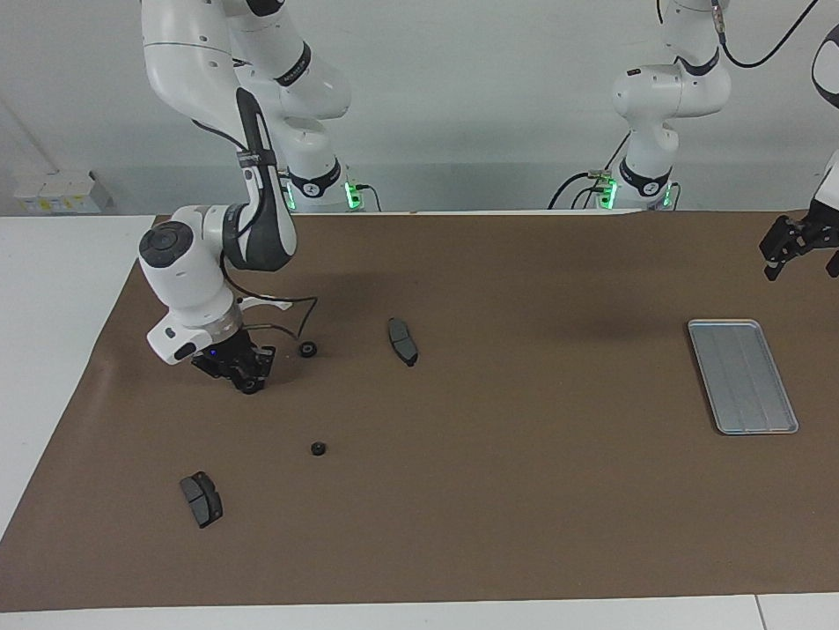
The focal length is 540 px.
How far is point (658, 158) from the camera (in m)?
1.244
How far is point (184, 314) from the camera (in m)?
0.758
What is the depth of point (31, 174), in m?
1.828
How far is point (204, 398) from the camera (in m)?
0.958
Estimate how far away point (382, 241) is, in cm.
119.0
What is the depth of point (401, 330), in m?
1.041
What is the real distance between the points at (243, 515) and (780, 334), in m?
1.019
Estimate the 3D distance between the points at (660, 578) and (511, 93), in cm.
142.4
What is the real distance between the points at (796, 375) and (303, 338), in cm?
93.0
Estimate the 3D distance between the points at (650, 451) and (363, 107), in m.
1.361
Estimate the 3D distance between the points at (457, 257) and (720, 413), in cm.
60.1
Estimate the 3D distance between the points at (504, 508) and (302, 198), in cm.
89.5
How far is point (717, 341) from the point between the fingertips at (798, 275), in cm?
29.2
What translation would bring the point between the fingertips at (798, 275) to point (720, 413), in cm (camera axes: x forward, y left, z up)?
18.3, 3.2, -22.9
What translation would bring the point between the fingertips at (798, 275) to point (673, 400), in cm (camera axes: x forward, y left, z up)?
20.3, 10.7, -20.9
